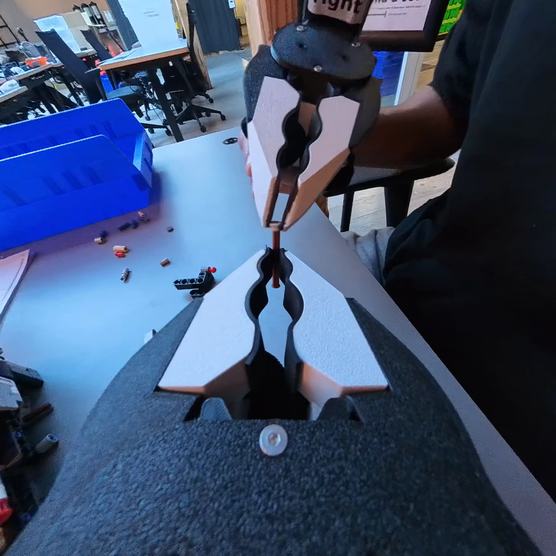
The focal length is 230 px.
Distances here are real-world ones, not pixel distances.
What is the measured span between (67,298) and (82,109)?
0.355 metres

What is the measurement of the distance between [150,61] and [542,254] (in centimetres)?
299.1

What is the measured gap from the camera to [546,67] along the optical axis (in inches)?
5.83

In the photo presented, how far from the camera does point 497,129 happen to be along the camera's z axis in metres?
0.180

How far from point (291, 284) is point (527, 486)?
15.9 centimetres

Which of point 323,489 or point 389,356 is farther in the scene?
point 389,356

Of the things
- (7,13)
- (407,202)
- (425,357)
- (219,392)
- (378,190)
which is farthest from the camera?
(7,13)

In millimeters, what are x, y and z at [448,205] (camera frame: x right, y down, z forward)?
(175, -74, 240)

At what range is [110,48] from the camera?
435.7 centimetres

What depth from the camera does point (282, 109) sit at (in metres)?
0.142

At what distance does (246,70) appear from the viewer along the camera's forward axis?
0.496 feet

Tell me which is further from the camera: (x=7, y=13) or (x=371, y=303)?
(x=7, y=13)

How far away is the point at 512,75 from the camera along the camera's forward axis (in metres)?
0.167

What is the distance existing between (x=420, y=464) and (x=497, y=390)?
20.9 cm

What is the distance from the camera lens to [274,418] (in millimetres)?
153

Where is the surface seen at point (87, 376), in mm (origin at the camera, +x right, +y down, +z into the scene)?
(-156, 80, 191)

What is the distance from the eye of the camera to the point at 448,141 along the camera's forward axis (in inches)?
12.98

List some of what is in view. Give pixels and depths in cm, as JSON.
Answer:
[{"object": "thin dark red axle", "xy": [275, 266], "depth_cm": 12.5}, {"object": "small tan bush", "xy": [275, 224], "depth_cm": 12.7}, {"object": "grey table", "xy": [195, 186], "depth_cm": 37.7}, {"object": "black L-shaped beam", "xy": [194, 283], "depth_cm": 21.8}, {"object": "blue bin", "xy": [69, 180], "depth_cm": 29.1}]
